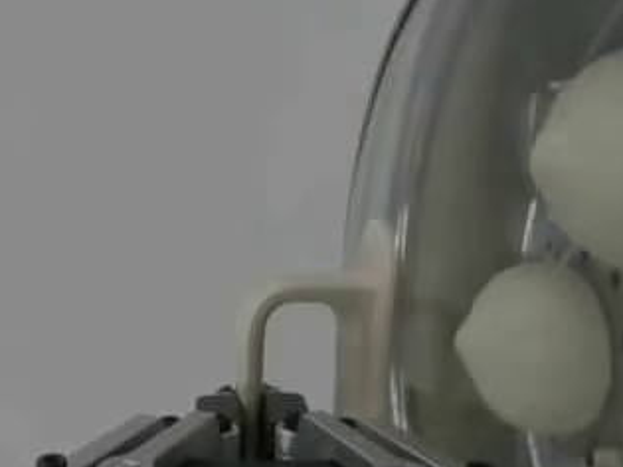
(1) Estimate the distance from the camera to the point at (273, 72). A rough figure will do.
Solution: 50 cm
(2) The point at (475, 359) — depth? A rough figure will do.
Solution: 29 cm
(3) What is the distance between the camera and the point at (232, 111)? A rough figure will do.
Solution: 50 cm
(4) Need depth of the point at (129, 179) from the camera. A rough figure will do.
Solution: 49 cm
